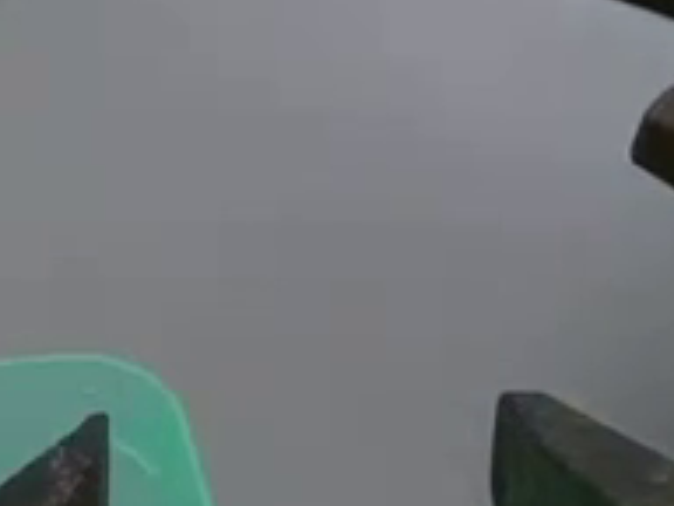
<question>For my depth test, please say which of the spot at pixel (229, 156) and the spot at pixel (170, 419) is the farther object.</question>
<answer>spot at pixel (229, 156)</answer>
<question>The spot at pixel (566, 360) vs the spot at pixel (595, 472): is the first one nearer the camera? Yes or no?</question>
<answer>No.</answer>
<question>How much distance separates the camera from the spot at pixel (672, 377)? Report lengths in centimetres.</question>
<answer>34.7</answer>
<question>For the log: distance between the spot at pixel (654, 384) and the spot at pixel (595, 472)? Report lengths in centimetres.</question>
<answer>26.4</answer>
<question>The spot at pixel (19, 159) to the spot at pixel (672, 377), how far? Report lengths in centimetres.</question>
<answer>21.0</answer>
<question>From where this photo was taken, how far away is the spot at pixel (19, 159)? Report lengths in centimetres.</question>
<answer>36.0</answer>
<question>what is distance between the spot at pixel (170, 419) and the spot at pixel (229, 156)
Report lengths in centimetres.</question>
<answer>19.0</answer>
